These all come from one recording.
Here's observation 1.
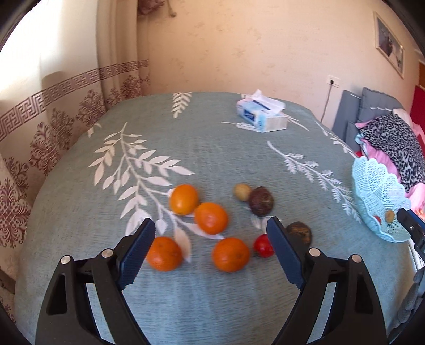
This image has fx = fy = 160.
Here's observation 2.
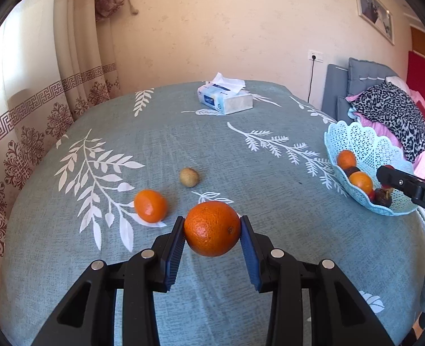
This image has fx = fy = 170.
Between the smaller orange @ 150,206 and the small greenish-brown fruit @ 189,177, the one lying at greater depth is the small greenish-brown fruit.
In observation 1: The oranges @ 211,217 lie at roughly 18.1 centimeters from the camera.
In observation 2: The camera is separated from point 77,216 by 19.0 centimeters.
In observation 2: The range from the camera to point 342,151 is 22.8 centimeters.
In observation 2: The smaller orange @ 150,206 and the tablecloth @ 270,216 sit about 13.8 centimeters from each other.
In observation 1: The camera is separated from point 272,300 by 12.8 centimeters.
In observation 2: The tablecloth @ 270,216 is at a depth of 19.3 centimeters.
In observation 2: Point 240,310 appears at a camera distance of 11.4 centimeters.
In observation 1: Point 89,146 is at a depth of 30.3 centimeters.
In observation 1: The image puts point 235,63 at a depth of 93.2 centimeters.
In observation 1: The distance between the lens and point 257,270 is 15.7 centimeters.
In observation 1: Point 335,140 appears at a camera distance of 39.9 centimeters.
